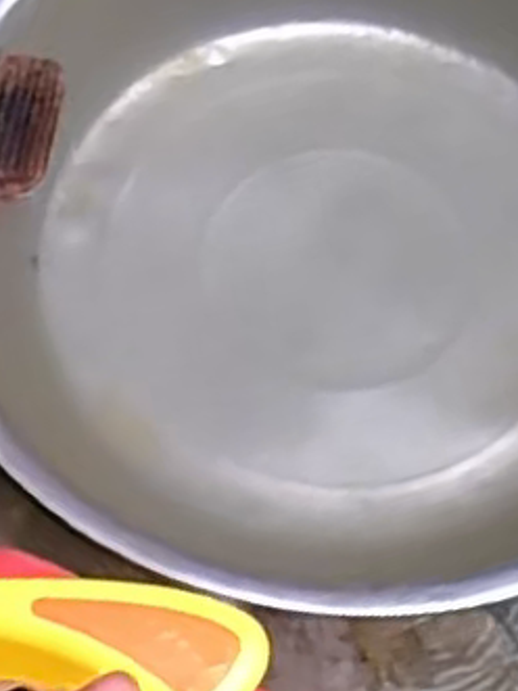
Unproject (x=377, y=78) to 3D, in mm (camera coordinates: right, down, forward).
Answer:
(102, -232, 1152)

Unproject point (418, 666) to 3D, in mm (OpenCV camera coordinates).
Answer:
(121, 244, 1006)

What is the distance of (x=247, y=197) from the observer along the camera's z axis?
1.114 meters

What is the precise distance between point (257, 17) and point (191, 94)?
3.61 inches

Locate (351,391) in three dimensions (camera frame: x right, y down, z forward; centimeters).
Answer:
(7.4, 3.6, 105.1)

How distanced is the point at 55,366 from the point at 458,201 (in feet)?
1.207

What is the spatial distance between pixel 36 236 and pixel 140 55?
0.631ft

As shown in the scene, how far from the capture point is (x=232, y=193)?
1.113 meters

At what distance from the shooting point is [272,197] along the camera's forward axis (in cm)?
111.6

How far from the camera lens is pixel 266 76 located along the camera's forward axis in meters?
1.153

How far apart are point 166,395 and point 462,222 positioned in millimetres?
292

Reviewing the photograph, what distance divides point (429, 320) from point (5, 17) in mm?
416

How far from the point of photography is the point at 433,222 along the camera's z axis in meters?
1.115

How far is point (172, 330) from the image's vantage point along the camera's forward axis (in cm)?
106.5

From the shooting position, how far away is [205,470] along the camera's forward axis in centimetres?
100.9

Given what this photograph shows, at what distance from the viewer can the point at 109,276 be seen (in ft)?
3.529

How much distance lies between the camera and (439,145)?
3.735 feet

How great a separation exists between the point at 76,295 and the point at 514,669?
44.7 cm
